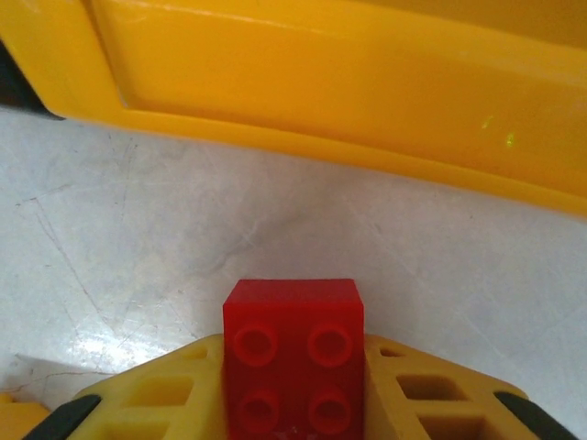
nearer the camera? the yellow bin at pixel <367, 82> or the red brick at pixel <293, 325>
Going with the yellow bin.

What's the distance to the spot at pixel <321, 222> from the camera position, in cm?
Close to 9.6 cm.

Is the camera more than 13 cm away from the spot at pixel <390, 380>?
No

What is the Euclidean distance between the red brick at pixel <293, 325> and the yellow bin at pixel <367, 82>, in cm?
Best guess: 5.2 cm.

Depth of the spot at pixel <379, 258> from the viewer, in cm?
Maybe 9.7 cm.

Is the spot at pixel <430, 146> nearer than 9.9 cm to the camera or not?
Yes

